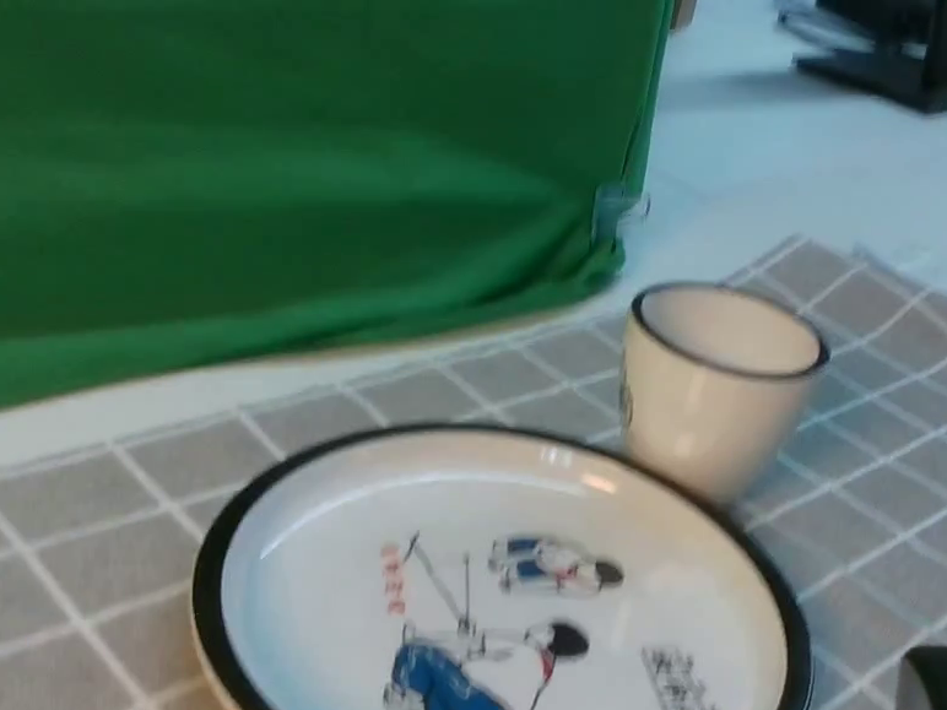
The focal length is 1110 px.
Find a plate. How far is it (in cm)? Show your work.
Location: (503, 645)
Opposite edges: (193, 596), (810, 684)
Size in the image = sqrt((810 - 193)**2 + (684 - 596)**2) = 623 px
Actual size ~ 17.7 cm
Depth = focal length * actual size / size in the image = 1110 * 17.7 / 623 = 31.5 cm
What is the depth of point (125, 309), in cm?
39.5
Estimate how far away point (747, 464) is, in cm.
41.1
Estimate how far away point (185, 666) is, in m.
0.306
